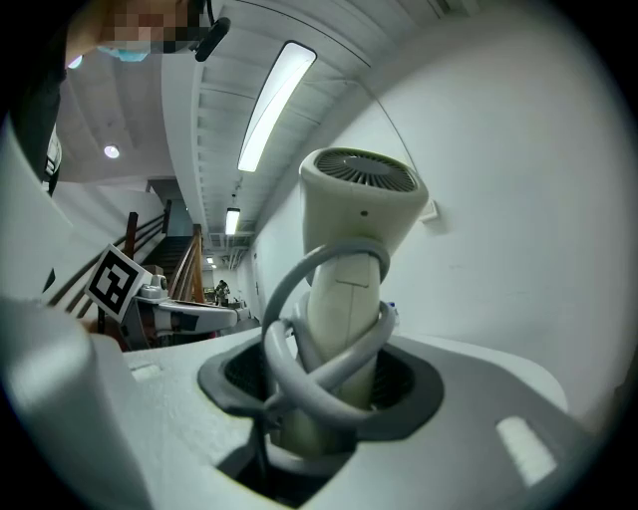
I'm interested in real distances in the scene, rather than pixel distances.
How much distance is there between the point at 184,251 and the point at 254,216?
1912mm

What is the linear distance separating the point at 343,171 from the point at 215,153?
2.19 metres

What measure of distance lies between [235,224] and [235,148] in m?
1.61

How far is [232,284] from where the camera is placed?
457.7cm

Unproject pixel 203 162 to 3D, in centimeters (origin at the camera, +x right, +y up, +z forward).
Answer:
(-149.6, 118.1, 147.3)

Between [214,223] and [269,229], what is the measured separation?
1.75m

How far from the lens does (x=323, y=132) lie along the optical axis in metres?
1.26

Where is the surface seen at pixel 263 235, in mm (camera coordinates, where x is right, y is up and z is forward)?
(-1181, 393, 3028)

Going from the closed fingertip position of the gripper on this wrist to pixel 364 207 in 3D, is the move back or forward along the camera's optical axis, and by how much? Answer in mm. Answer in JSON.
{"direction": "back", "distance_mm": 42}

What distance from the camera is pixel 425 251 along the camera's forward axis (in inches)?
25.26

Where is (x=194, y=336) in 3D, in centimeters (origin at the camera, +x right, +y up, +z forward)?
(-16.6, -10.9, 15.0)

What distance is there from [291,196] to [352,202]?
197.3 centimetres

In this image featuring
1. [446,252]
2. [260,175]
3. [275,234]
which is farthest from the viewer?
[275,234]

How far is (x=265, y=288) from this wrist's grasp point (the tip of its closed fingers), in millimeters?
3231

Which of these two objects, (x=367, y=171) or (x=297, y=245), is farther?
(x=297, y=245)

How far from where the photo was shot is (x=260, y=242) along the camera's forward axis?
3.26m

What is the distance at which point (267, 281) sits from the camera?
2917 mm

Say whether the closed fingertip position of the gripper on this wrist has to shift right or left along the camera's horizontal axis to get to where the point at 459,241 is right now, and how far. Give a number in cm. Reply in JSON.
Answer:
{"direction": "right", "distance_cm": 60.8}

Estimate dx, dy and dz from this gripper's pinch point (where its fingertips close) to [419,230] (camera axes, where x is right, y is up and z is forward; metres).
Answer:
(0.498, 0.171, 0.555)

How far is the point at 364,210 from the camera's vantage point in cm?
6.6

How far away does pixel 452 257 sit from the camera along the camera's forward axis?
53.8 centimetres

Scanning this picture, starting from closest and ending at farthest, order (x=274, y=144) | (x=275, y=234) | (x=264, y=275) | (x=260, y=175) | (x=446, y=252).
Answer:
(x=446, y=252) < (x=274, y=144) < (x=260, y=175) < (x=275, y=234) < (x=264, y=275)

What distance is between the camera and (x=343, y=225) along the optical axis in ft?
0.23

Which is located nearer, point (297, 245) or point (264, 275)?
point (297, 245)

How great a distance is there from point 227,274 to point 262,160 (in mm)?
4118

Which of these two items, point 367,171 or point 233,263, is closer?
point 367,171

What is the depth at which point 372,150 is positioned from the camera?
33.22 inches
